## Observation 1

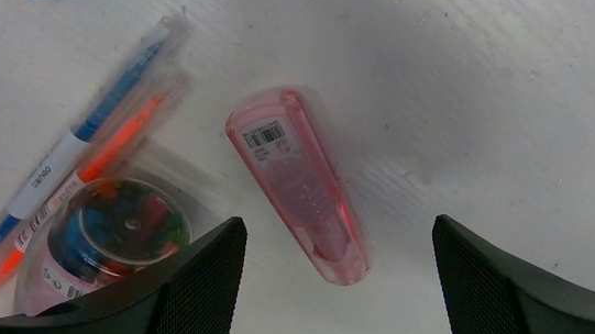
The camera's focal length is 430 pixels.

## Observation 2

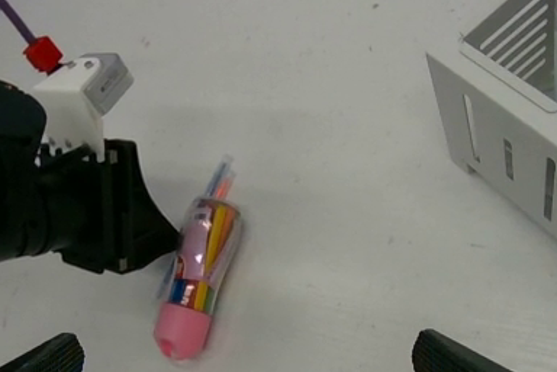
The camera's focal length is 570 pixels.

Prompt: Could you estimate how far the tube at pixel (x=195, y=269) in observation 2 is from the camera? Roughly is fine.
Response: 46 centimeters

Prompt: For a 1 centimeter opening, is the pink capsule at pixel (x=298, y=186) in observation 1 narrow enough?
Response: no

